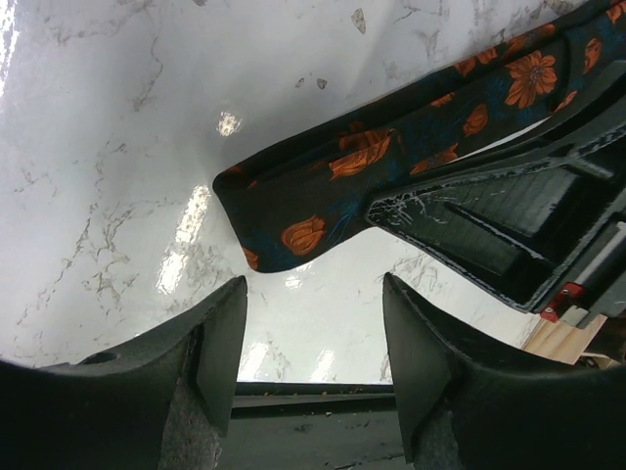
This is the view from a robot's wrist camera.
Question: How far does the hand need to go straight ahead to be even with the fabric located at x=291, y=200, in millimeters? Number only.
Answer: 32

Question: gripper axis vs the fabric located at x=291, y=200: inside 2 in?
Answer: Yes.

